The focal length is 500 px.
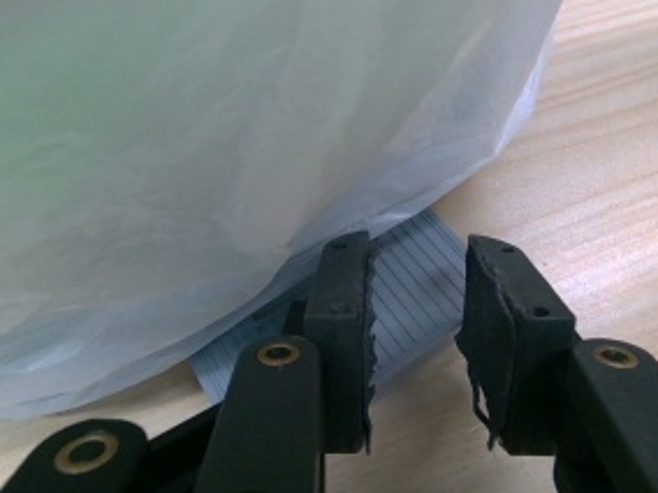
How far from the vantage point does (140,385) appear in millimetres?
118

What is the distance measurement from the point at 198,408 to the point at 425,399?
1.93 inches

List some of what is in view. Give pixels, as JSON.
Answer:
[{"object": "white bag", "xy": [177, 151]}]

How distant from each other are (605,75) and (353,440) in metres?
0.151

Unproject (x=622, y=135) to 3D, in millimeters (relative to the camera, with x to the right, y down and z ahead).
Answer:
(90, -34, 146)

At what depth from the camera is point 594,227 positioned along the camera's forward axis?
131mm

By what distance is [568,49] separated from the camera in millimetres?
169

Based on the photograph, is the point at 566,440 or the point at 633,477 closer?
the point at 633,477

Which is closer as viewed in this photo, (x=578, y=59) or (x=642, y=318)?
(x=642, y=318)

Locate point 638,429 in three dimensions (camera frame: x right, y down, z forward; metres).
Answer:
(0.032, 0.019, 0.048)

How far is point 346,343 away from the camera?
70mm

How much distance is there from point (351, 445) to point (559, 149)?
11.5 cm

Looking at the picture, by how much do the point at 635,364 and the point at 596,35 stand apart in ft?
0.509

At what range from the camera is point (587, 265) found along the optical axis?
12.5 centimetres

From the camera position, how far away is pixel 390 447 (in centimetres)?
11.0

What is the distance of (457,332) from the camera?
0.357 ft

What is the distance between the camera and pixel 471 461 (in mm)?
106

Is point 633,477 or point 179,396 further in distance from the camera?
point 179,396
